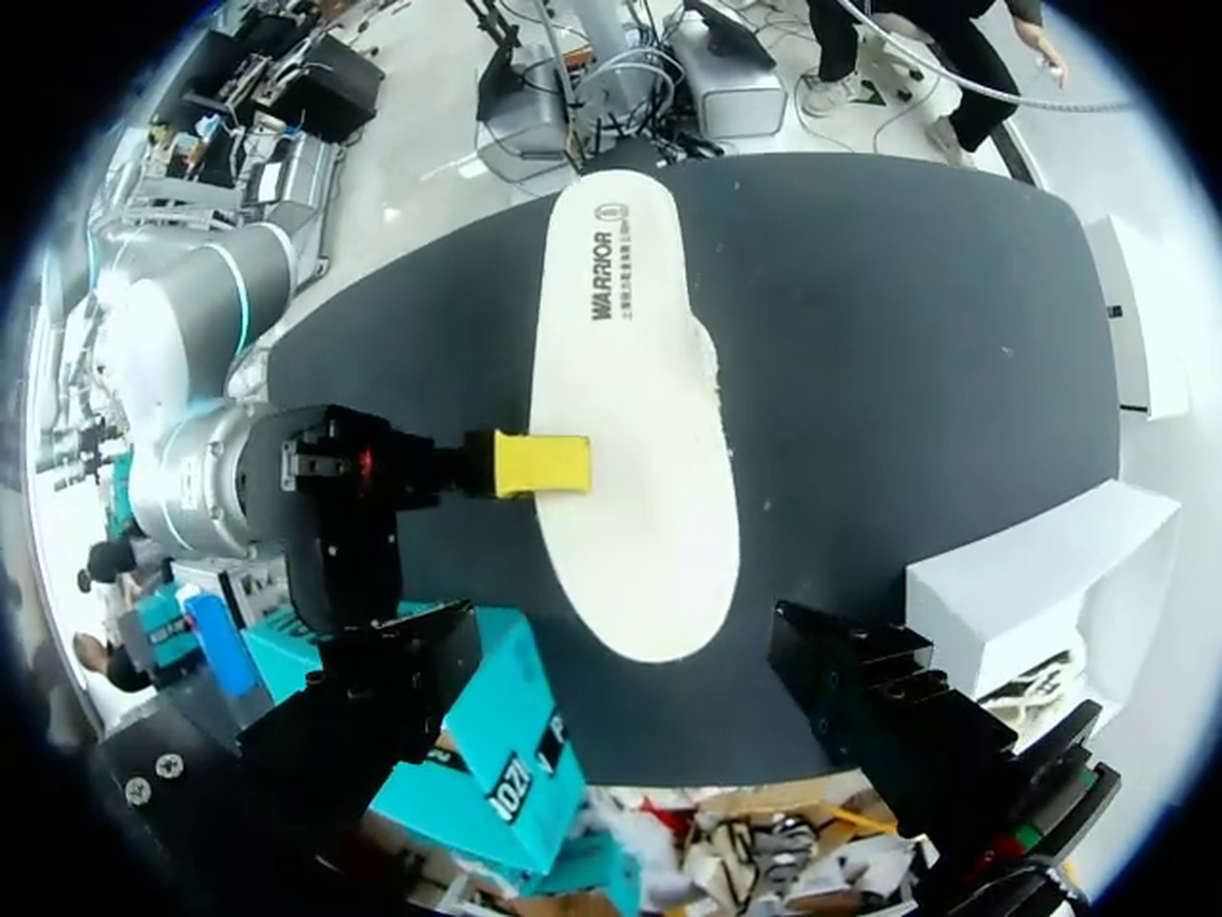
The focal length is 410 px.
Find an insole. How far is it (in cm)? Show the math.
Position in the image: (631, 423)
Opposite edges: (529, 430), (720, 405)
Apparent span = sqrt((720 - 529)**2 + (430 - 405)**2) = 193 px
Physical span ~ 8.2 cm
Distance = focal length * physical span / apparent span = 410 * 8.2 / 193 = 17.4 cm
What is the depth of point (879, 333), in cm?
27.4
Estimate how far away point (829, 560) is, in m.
0.314
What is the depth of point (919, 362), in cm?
26.9
